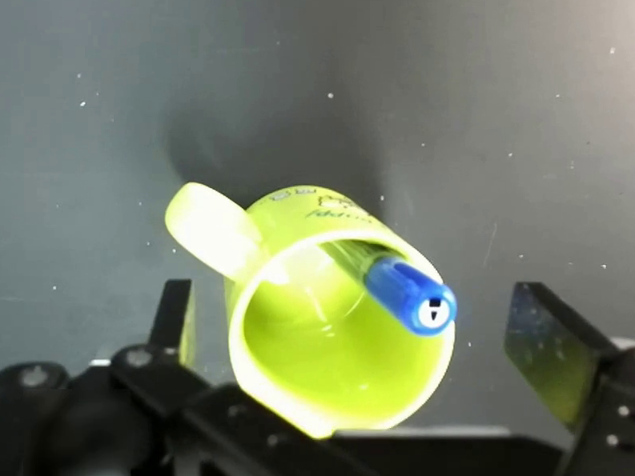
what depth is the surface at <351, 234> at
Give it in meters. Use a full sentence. The distance between the lens and the surface at <351, 234> is 0.215 m.
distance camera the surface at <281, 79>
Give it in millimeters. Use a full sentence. The camera is separated from the surface at <281, 79> by 286 mm.
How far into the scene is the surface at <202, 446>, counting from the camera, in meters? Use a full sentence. The distance between the lens and the surface at <202, 446> is 0.088 m.
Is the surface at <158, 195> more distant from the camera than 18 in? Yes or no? no
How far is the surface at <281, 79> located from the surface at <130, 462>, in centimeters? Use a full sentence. As the crow flies, the surface at <281, 79> to the surface at <130, 462> is 21.3 cm.
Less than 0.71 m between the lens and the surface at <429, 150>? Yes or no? yes
